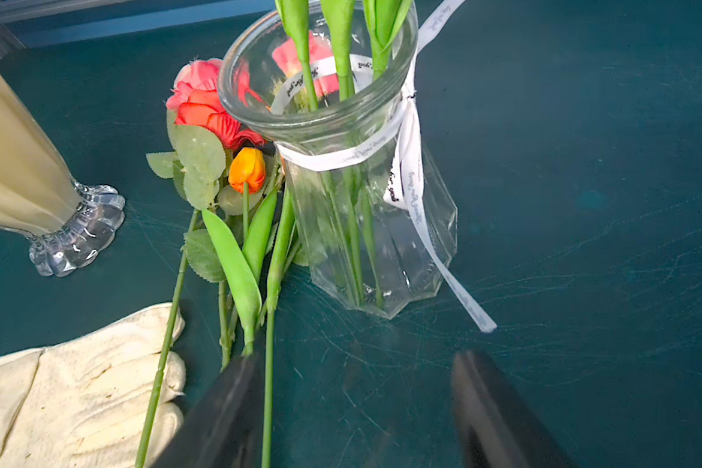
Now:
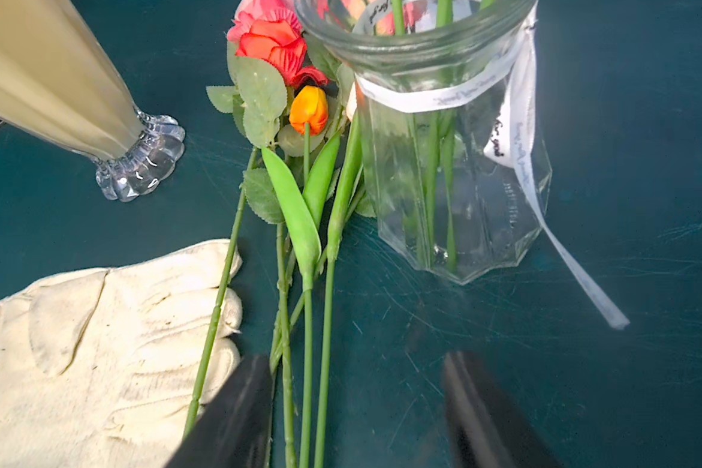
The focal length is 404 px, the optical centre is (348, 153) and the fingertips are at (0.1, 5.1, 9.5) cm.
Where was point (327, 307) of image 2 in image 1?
[268, 358]
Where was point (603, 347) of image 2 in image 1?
[510, 359]
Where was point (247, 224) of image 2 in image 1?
[189, 285]
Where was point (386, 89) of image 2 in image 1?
[299, 153]
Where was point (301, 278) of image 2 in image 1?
[243, 331]
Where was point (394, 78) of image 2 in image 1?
[304, 145]
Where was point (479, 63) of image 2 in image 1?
[370, 127]
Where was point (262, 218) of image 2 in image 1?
[204, 278]
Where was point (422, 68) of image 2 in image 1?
[325, 135]
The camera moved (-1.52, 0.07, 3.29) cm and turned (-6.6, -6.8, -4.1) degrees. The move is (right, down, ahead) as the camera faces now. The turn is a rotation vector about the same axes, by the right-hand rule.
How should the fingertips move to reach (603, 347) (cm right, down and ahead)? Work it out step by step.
Same point in image 1: (510, 359)
Lens distortion: small
With the camera's turn undone = (510, 359) rotated by (6.6, 6.8, 4.1) degrees = (544, 325)
Disparity in x = 544 - 603 = -59 px
Pixels from centre = 544 - 348 = 196 px
Depth = (focal length · move right - pixels from centre · move ahead) / disparity = (404 · (-1.52) - 196 · 3.29) / (-59) = (-614.08 - 644.84) / (-59) = -1258.92 / (-59) = 21.3 cm
Right of the camera ≈ 13.5 cm
Down from the camera ≈ 9.6 cm
From the fingertips = (right, down, depth) - fingertips = (13.5, 9.6, 21.3) - (0.1, 5.1, 9.5) = (13.4, 4.5, 11.8) cm
Between the fingers? no
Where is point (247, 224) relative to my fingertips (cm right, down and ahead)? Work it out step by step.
Same point in image 1: (189, 285)
Lens distortion: small
With the camera's turn undone = (189, 285) rotated by (6.6, 6.8, 4.1) degrees = (239, 222)
Disparity in x = 239 - 247 = -8 px, too small to triangulate
Depth by eye ≈ 33.5 cm
Right of the camera ≈ -8.4 cm
Down from the camera ≈ 5.4 cm
From the fingertips = (right, down, depth) - fingertips = (-8.4, 5.4, 33.5) - (0.1, 5.1, 9.5) = (-8.5, 0.3, 24.0) cm
Between the fingers? no
